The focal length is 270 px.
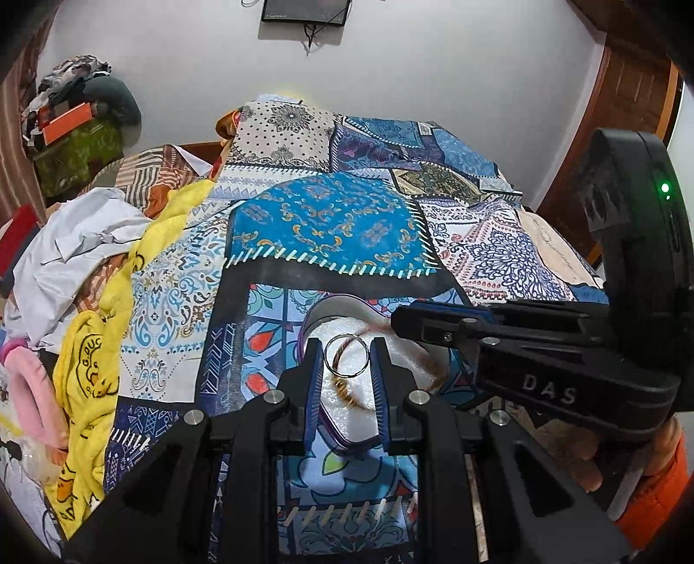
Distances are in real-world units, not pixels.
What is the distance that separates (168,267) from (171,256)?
20mm

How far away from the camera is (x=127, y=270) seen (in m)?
0.336

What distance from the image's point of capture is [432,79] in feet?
3.732

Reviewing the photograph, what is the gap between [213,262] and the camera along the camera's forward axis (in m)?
0.228

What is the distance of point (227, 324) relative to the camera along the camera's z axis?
0.185m

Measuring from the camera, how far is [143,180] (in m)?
0.638

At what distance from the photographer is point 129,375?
174mm

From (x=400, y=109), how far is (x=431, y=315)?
60.66 inches

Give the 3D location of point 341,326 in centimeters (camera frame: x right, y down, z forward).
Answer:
(-0.5, 3.2, 18.0)

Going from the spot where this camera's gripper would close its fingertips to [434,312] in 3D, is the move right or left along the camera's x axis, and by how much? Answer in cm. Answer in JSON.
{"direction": "right", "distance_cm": 4.5}

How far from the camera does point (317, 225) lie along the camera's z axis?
283 millimetres

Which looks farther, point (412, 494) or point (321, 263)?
point (321, 263)

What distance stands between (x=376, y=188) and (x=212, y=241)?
0.909ft

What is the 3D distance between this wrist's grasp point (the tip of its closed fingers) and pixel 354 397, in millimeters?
36

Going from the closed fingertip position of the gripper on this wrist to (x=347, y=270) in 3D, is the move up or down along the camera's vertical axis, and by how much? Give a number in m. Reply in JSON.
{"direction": "up", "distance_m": 0.044}

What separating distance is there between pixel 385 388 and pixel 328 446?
90mm

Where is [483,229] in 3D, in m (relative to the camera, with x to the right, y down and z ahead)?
(0.172, -0.064, 0.302)

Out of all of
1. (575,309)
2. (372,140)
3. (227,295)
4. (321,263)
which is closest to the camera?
(575,309)

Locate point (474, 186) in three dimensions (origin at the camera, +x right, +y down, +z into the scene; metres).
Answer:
(0.292, -0.215, 0.540)

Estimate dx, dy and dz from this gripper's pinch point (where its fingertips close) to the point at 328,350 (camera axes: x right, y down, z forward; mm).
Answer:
(-12, 10, 35)

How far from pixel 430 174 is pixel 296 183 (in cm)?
29.7

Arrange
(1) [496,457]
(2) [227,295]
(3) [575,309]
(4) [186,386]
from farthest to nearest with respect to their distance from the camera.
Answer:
1. (2) [227,295]
2. (4) [186,386]
3. (3) [575,309]
4. (1) [496,457]

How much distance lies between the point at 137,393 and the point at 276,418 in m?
0.195

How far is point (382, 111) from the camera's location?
4.215ft

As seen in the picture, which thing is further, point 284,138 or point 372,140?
point 372,140

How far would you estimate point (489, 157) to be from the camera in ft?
5.135

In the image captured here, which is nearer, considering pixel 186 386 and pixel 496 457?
pixel 496 457
